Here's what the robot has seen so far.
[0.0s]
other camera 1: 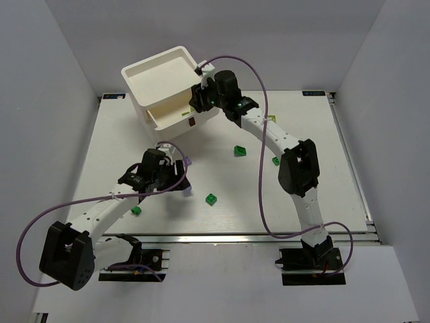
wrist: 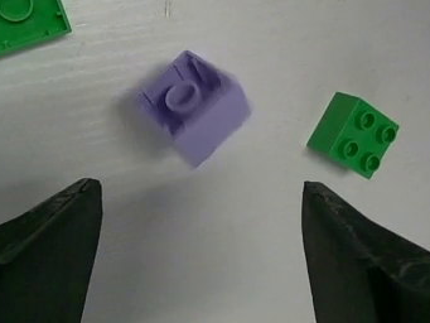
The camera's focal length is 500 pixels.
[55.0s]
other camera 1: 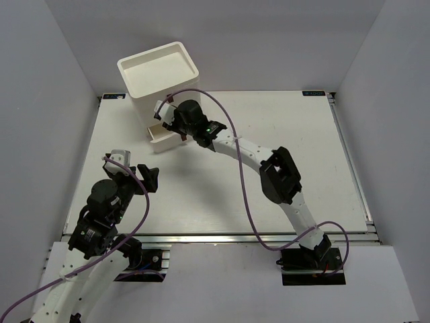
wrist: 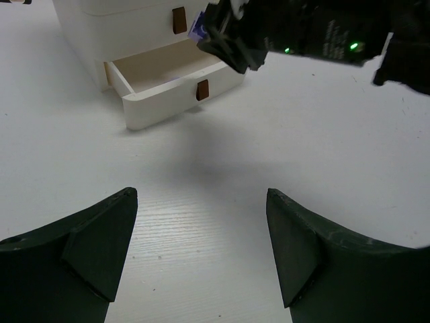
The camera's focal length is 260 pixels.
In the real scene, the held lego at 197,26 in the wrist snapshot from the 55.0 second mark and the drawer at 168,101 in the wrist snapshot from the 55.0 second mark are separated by 12.9 cm, point to point.
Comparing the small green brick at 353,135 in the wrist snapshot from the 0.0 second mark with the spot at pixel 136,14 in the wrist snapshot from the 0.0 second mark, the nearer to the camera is the spot at pixel 136,14 in the wrist snapshot from the 0.0 second mark.
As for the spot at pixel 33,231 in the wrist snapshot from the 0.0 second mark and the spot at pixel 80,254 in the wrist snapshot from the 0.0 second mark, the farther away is the spot at pixel 80,254 in the wrist snapshot from the 0.0 second mark.
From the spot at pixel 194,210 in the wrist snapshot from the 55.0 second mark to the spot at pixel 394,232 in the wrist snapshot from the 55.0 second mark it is 35.0 cm.
